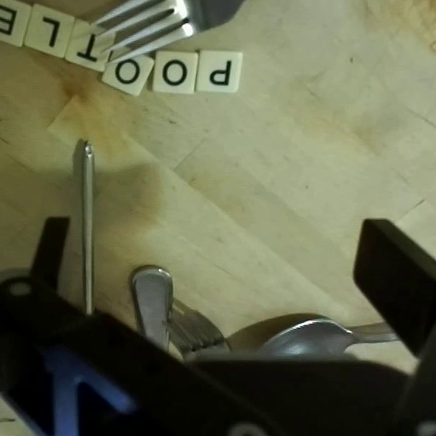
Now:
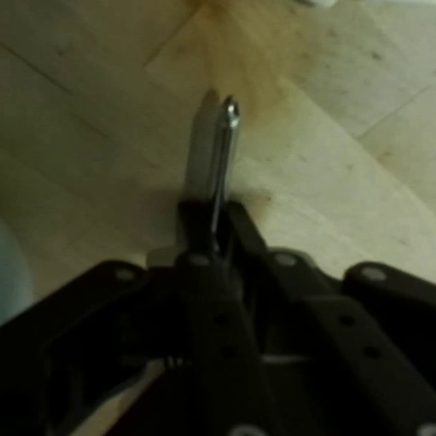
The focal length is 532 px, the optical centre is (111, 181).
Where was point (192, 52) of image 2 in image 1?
[72, 120]
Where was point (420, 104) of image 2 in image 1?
[203, 149]
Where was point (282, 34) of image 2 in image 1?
[118, 110]
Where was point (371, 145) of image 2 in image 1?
[182, 174]
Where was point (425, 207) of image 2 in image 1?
[225, 215]
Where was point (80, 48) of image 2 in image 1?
[12, 118]
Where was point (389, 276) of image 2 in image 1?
on the gripper
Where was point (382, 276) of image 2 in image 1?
on the gripper
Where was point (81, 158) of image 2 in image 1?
[15, 183]
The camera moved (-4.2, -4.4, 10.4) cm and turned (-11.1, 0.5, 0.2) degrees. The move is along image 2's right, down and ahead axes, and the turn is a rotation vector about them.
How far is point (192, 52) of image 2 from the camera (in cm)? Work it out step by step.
Match in image 1: (72, 120)
Lens distortion: small
Without the rotation = (72, 120) rotated by (11.1, -0.5, -0.2) degrees = (65, 12)
Shift in x = 65 - 192 = -127 px
Pixels from centre = 65 - 111 = -46 px
Depth = (focal length · move right - pixels from centre · move ahead) / shift = (532 · (-4.2) - (-46) · 10.4) / (-127) = (-2234.4 - (-478.4)) / (-127) = -1756 / (-127) = 13.8 cm
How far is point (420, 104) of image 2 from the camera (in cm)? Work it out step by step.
Match in image 1: (203, 149)
Lens distortion: small
Without the rotation = (203, 149) rotated by (11.1, -0.5, -0.2) degrees = (201, 43)
Shift in x = 201 - 420 = -219 px
Pixels from centre = 201 - 111 = 90 px
Depth = (focal length · move right - pixels from centre · move ahead) / shift = (532 · (-4.2) - 90 · 10.4) / (-219) = (-2234.4 - 936) / (-219) = -3170.4 / (-219) = 14.5 cm
